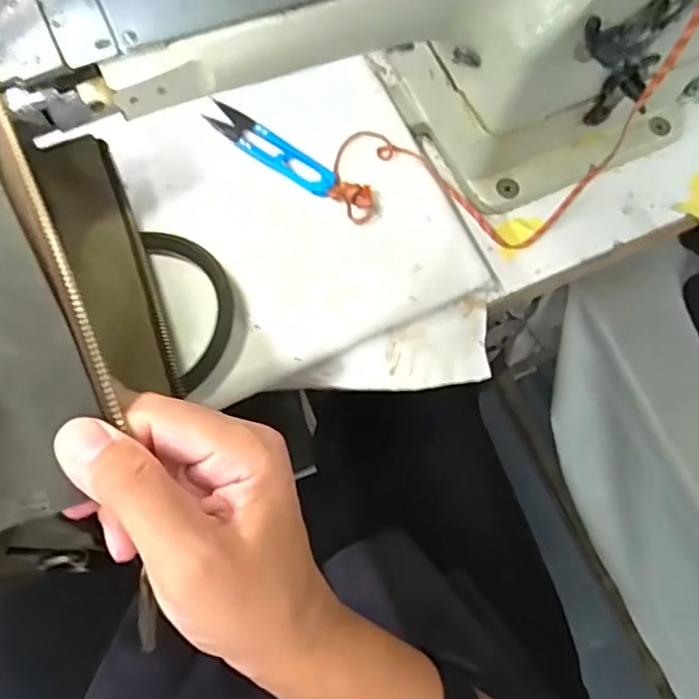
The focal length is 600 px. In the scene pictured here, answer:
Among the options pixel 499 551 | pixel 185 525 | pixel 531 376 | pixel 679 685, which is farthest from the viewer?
pixel 531 376

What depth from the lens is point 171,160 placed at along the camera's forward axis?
38.4 cm

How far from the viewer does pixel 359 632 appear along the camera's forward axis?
0.255 m

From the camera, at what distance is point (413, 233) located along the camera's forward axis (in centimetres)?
36.9

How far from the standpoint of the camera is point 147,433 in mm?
222

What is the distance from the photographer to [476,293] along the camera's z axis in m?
0.386

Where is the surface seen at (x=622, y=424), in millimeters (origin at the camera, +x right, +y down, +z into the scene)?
(280, 77, 620)

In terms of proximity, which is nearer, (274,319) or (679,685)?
(274,319)

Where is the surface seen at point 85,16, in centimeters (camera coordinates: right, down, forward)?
(-10.8, -13.6, 24.8)

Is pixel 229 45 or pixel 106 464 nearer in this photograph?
pixel 106 464

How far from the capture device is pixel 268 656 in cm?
22.6

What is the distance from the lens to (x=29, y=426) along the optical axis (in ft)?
0.725

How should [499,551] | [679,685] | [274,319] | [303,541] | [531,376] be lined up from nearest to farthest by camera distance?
[303,541] < [274,319] < [499,551] < [679,685] < [531,376]

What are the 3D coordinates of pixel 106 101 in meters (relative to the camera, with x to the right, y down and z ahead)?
(-0.106, -0.108, 0.263)

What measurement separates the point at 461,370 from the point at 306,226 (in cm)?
13.3

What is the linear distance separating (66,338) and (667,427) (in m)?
0.546

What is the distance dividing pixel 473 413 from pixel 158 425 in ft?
0.939

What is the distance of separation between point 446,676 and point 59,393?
20.7 centimetres

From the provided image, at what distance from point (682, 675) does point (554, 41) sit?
746mm

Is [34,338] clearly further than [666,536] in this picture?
No

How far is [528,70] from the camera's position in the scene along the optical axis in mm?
305

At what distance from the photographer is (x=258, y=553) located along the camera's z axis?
0.216 metres

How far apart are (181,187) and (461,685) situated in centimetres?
31.6
